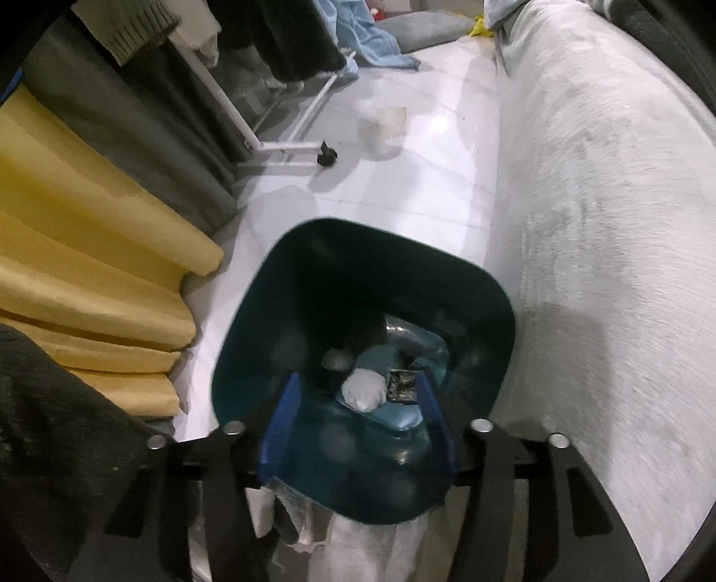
- How is the white wad positioned relative to the camera? Give its x, y, z in mm, where the axes are x right, y down, z forward.
= (11, 140, 426)
